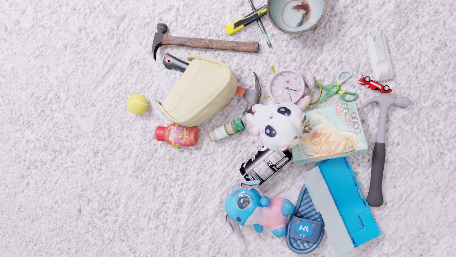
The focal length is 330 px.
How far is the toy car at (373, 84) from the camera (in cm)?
90.0
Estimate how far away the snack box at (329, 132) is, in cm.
90.5
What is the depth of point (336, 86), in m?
0.929
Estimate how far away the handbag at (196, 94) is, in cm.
96.4
